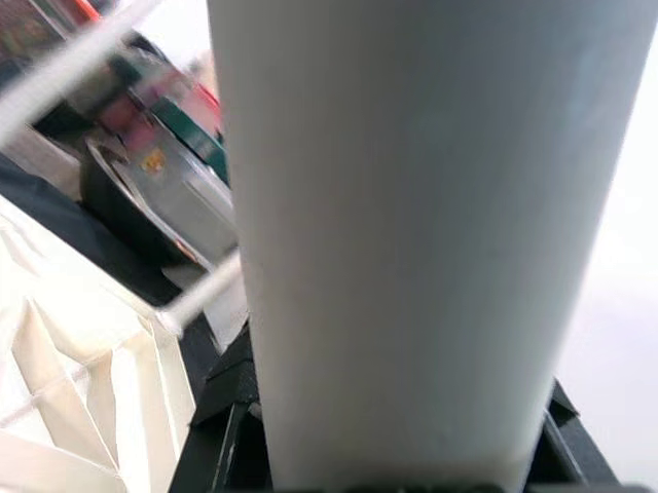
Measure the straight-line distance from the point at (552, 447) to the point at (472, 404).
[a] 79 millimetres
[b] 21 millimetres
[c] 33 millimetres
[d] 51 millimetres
b
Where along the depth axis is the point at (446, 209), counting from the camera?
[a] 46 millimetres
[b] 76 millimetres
a
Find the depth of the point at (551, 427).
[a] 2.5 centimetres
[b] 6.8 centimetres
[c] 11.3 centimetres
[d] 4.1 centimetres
b
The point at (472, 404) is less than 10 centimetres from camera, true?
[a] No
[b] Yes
b
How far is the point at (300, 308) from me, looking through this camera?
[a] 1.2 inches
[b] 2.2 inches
b
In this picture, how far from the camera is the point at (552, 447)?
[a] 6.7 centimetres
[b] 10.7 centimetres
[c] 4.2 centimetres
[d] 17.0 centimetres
a
